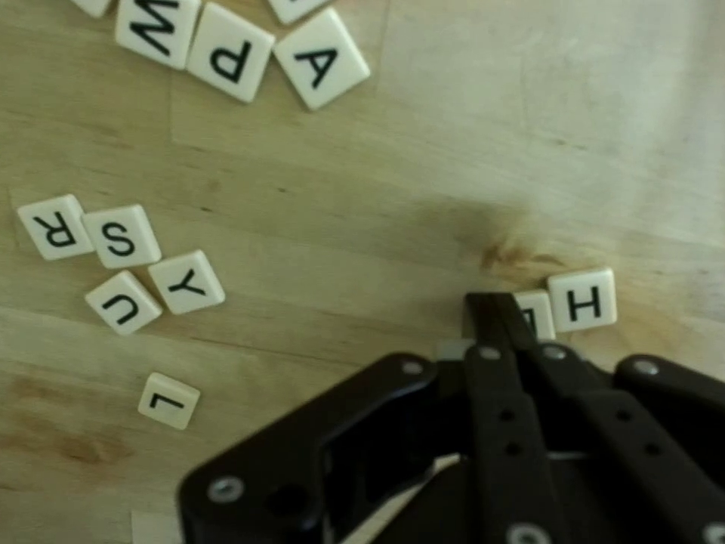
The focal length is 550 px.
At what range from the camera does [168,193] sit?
169mm

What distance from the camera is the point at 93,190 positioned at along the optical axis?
0.564 ft

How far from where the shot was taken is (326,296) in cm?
17.9

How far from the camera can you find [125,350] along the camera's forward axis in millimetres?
200

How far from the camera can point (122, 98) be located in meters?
0.158

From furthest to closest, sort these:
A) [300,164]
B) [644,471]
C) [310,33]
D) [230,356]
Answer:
[230,356], [300,164], [310,33], [644,471]

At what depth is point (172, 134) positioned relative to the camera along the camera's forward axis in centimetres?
16.1

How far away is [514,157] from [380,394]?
0.079 meters

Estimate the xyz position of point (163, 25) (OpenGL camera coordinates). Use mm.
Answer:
(-50, 62, -143)

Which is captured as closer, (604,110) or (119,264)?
(604,110)

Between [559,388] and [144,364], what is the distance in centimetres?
14.9

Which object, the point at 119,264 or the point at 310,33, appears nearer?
the point at 310,33

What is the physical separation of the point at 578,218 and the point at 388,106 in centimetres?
6.2

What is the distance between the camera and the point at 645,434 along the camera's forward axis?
0.295 ft

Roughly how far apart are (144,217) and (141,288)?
0.97 inches

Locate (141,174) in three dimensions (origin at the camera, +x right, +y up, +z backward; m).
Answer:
(-0.065, 0.029, -0.168)

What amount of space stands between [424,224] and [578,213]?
0.044 meters

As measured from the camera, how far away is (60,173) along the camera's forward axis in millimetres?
171

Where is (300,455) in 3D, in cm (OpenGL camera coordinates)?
(-1.0, -3.1, -9.3)

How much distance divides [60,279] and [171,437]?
0.073 metres

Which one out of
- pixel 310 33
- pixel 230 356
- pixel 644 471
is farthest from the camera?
pixel 230 356

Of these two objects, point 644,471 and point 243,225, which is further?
point 243,225

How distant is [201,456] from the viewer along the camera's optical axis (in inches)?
8.65
